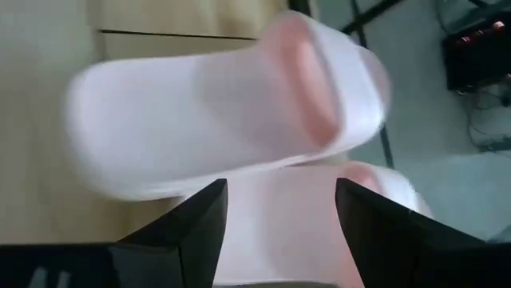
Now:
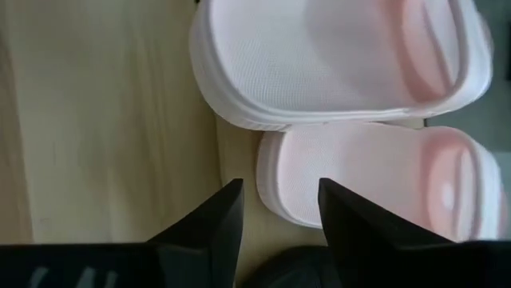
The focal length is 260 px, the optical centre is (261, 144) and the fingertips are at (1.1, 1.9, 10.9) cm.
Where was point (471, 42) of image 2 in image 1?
[342, 85]
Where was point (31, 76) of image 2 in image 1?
out of view
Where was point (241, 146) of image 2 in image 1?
[149, 214]
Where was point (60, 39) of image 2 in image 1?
out of view
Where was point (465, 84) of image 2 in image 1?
[348, 125]
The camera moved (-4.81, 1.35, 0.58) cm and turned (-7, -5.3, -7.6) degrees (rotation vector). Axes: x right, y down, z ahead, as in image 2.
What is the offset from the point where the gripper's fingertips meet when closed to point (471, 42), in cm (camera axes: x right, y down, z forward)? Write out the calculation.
Same point in image 1: (342, 85)
Lens distortion: small
With the camera's turn undone = (342, 85) rotated by (7, 5.3, 7.6) degrees = (382, 62)
Disparity in x = 382 − 471 = -89 px
Pixels from centre = 382 − 261 = 121 px
Depth = (focal length × move right − pixels from centre × move ahead) / disparity = (260 × (-4.81) − 121 × 0.58) / (-89) = (-1250.6 − 70.18) / (-89) = -1320.78 / (-89) = 14.8 cm
Right of the camera ≈ 12.1 cm
Down from the camera ≈ -5.9 cm
From the fingertips = (right, down, depth) − fingertips = (12.1, -5.9, 14.8) − (1.1, 1.9, 10.9) = (11.0, -7.8, 3.9) cm
Would the fingertips close on that exact spot? no
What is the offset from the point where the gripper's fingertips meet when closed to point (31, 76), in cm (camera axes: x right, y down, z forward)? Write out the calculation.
Same point in image 1: out of view, so can't triangulate
Estimated depth ≈ 15.6 cm
Right of the camera ≈ -14.0 cm
Down from the camera ≈ -4.1 cm
From the fingertips = (right, down, depth) − fingertips = (-14.0, -4.1, 15.6) − (1.1, 1.9, 10.9) = (-15.1, -6.0, 4.7) cm
Would the fingertips close on that exact spot? no
